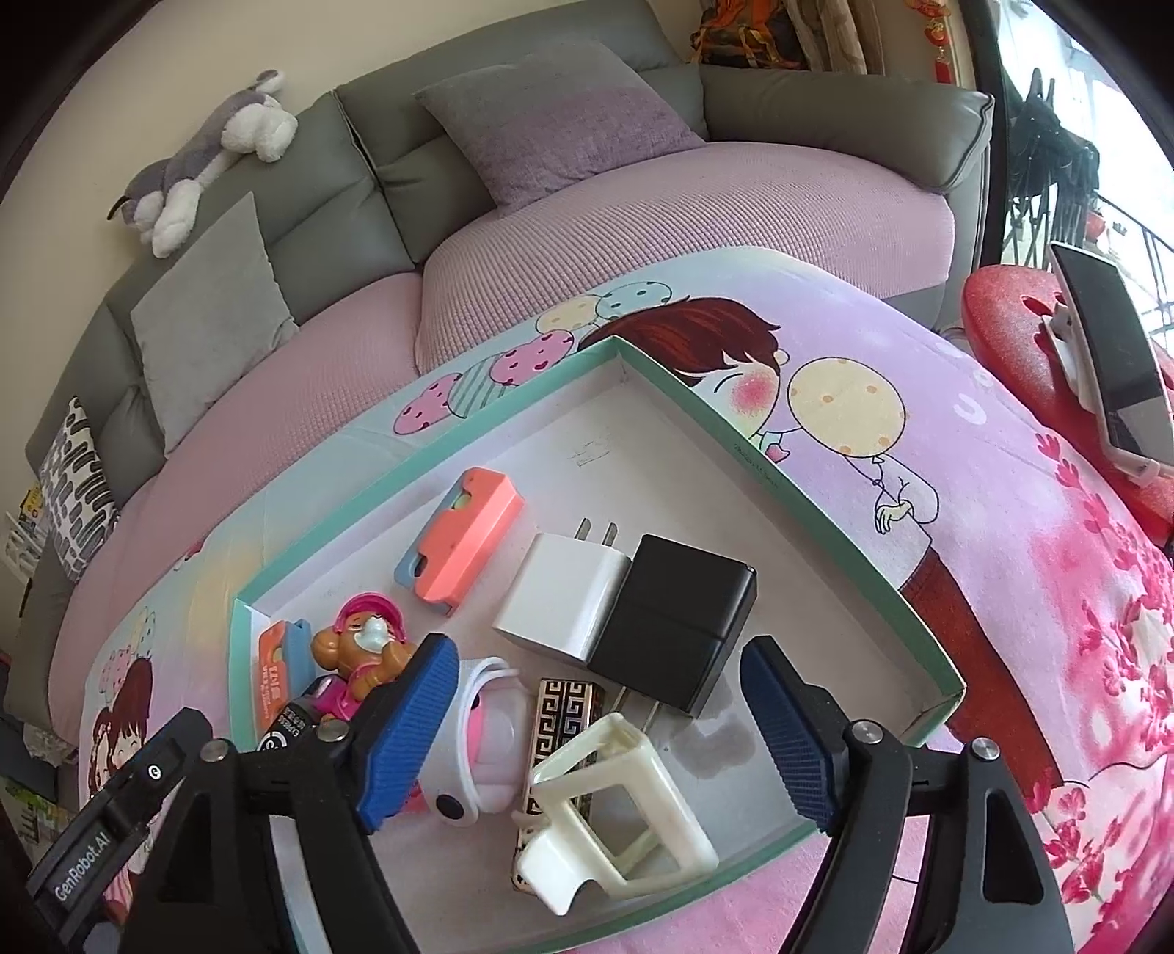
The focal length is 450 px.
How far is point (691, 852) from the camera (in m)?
0.095
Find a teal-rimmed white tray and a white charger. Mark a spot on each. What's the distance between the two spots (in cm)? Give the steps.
Teal-rimmed white tray: at (806, 505), depth ≈ 14.9 cm
White charger: at (560, 594), depth ≈ 15.8 cm
Difference in the image plane ≈ 9.3 cm
Depth difference = 15.8 − 14.9 = 0.9 cm
Straight-line distance = √(difference in the image plane² + depth difference²) = √(9.3² + 0.9²) = 9.3 cm
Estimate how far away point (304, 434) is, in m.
0.401
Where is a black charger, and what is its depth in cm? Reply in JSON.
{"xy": [676, 623], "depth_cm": 13.8}
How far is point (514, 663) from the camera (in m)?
0.178
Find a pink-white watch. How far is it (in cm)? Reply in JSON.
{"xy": [484, 734], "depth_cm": 14.3}
